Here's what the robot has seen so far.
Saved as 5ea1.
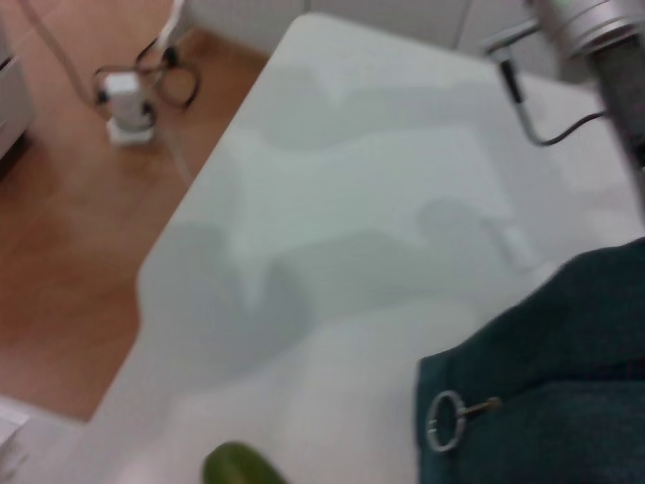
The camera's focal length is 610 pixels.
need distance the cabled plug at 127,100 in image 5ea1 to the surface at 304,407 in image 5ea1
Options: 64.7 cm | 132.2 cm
132.2 cm

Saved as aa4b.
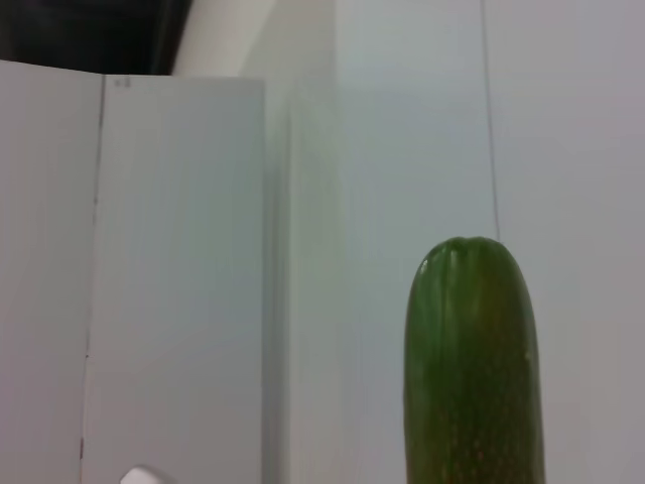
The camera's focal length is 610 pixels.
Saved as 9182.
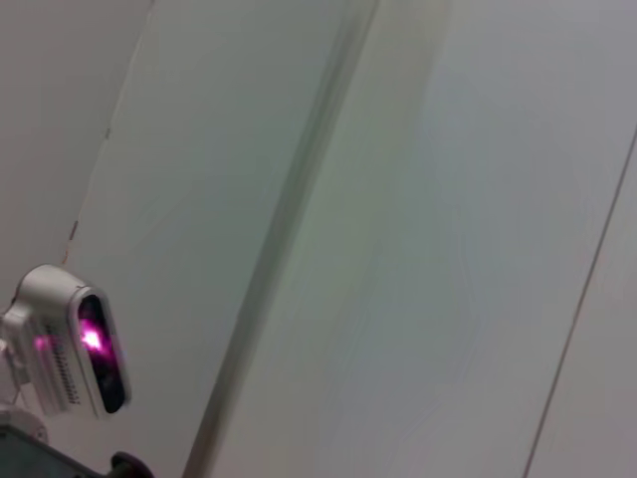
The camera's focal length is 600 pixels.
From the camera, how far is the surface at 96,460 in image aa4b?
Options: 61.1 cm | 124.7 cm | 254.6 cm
124.7 cm

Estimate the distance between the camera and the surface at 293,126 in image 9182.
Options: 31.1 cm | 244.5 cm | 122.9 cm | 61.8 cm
122.9 cm

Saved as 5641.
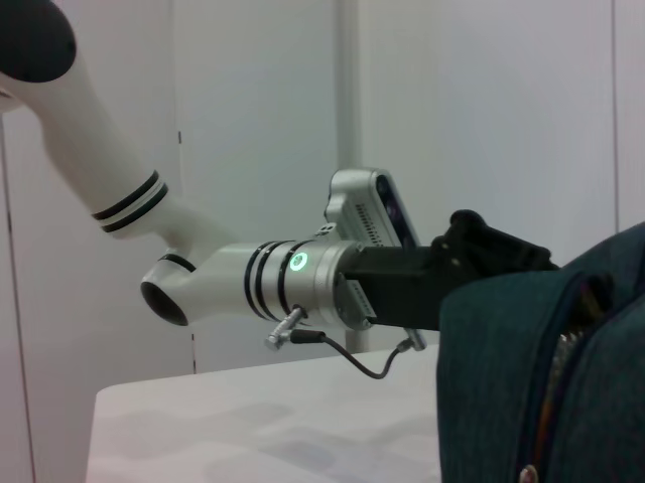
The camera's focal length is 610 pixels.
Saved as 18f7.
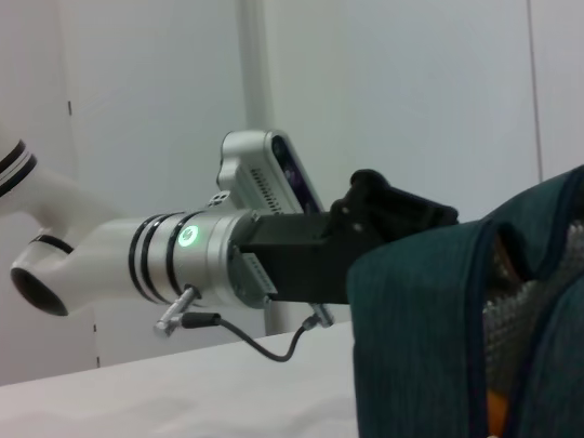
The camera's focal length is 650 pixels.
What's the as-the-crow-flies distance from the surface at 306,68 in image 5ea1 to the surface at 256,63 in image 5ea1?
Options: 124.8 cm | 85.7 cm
124.8 cm

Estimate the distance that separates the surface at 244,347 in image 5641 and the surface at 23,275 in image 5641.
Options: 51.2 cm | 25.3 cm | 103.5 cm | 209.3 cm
51.2 cm

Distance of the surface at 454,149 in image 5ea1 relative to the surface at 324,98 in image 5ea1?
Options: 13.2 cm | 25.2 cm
13.2 cm

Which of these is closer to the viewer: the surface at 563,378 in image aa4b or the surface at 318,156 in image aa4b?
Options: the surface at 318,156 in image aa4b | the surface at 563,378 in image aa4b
the surface at 563,378 in image aa4b

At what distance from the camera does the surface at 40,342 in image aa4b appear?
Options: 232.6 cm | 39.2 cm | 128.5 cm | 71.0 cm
128.5 cm

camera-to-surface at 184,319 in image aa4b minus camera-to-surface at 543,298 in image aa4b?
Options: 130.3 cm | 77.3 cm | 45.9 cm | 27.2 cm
77.3 cm

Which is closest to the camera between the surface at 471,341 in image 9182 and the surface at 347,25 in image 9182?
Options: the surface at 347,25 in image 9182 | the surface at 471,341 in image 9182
the surface at 471,341 in image 9182

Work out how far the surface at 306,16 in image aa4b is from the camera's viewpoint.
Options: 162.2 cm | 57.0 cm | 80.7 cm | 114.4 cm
114.4 cm

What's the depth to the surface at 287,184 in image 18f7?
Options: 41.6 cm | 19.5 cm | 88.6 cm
41.6 cm

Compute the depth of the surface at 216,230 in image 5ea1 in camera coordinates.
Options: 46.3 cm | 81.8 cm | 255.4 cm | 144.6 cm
46.3 cm

